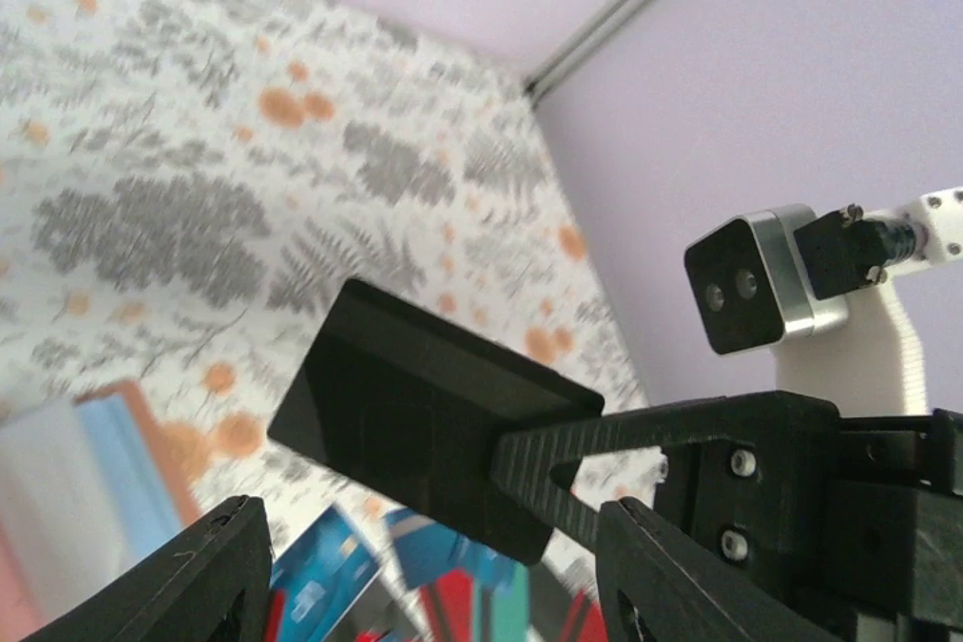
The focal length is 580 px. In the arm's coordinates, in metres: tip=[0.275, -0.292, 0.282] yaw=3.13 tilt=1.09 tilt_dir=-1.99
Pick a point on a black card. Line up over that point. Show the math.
Black card: at (408, 393)
Going straight down, the gripper lands at: (108, 608)
Offset right in the image ≈ 0.027 m
Offset up in the image ≈ 0.046 m
Image right, in the arm's axes = (cos(yaw), sin(yaw)) = (cos(3.13), sin(3.13)) = (-1.000, 0.012)
Image up, in the arm's axes = (-sin(yaw), cos(yaw)) = (-0.012, -1.000)
Move = offset right × image right + offset up × image up = 0.027 × (-1.000, 0.012) + 0.046 × (-0.012, -1.000) = (-0.028, -0.046) m
Target = tip + move = (0.275, -0.292) + (-0.028, -0.046) = (0.247, -0.338) m
Length of the move = √((-0.028)² + (-0.046)²) = 0.054 m
Lined up before moving (within 0.02 m)? 0.054 ≥ 0.02, so no
